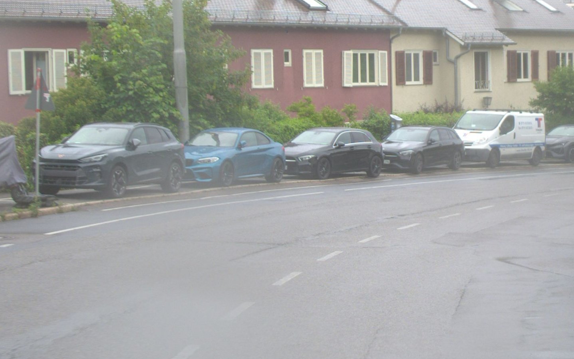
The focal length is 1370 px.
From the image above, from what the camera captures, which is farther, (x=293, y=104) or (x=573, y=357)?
(x=293, y=104)

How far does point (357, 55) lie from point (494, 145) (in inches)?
403

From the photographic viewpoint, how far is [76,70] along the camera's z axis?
151 ft

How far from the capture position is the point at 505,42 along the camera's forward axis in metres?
59.8

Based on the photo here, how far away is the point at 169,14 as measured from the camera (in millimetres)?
41850

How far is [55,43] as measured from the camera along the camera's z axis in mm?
45302

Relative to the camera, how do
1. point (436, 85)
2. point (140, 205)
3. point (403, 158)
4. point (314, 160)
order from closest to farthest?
point (140, 205), point (314, 160), point (403, 158), point (436, 85)

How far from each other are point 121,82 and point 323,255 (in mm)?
20053

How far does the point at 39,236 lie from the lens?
20.9 meters

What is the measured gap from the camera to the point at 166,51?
38.0 metres

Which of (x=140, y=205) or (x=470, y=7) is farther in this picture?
(x=470, y=7)

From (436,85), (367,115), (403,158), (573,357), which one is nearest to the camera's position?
(573,357)

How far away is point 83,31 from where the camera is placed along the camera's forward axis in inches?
1815

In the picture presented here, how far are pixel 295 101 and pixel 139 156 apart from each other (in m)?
24.3

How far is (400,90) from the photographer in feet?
190

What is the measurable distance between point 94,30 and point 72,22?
99 cm

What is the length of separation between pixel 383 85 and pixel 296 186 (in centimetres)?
2206

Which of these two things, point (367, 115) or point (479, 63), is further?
point (479, 63)

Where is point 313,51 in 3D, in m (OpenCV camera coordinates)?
(1.05, -5.01, 53.97)

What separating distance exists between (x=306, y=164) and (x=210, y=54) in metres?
4.69

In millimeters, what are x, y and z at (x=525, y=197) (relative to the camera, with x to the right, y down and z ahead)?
(5998, 453, 34393)

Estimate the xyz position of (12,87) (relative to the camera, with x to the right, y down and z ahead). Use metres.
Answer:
(-8.79, -2.93, 44.19)

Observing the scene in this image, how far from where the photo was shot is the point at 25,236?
21.3m
